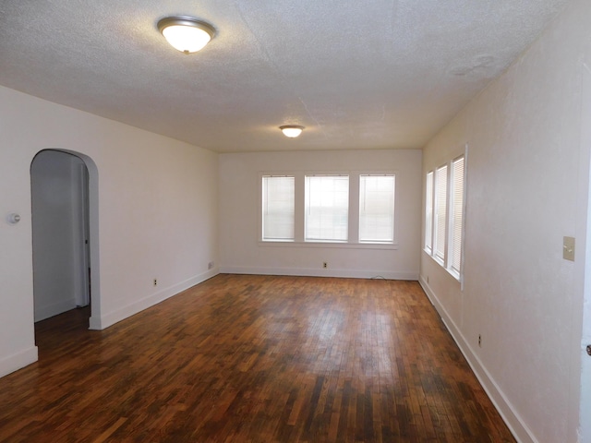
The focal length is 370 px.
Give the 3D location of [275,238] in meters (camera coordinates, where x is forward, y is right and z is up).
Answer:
(7.95, -0.43, -0.37)

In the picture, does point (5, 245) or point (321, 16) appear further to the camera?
point (5, 245)

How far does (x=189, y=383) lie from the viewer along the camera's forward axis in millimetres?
3191

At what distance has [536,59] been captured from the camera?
2.31 m

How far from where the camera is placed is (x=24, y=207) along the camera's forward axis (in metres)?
3.54

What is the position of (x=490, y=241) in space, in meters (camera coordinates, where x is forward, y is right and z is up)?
(3.12, 1.65, -0.17)

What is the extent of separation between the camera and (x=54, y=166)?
5.14 m

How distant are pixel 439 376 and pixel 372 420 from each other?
3.27 ft

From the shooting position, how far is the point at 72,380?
10.6 ft

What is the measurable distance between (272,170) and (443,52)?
17.9ft

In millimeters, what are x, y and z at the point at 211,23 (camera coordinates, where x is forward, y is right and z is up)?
(2174, -497, 1165)

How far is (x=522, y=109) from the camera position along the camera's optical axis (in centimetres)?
252

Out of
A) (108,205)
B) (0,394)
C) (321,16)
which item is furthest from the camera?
(108,205)

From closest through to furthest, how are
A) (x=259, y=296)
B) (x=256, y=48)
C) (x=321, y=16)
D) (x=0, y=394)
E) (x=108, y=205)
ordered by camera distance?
(x=321, y=16), (x=256, y=48), (x=0, y=394), (x=108, y=205), (x=259, y=296)

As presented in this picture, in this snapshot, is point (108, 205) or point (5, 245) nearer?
point (5, 245)

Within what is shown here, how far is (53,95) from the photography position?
11.8 ft

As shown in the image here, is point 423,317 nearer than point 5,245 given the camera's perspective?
No

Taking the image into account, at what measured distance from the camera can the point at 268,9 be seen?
201 centimetres

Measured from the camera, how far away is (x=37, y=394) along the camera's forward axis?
298 centimetres

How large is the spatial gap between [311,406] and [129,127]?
4190mm

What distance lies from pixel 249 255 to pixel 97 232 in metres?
3.84

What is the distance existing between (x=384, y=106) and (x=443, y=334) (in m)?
2.72

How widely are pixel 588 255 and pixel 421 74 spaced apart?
1.88 metres
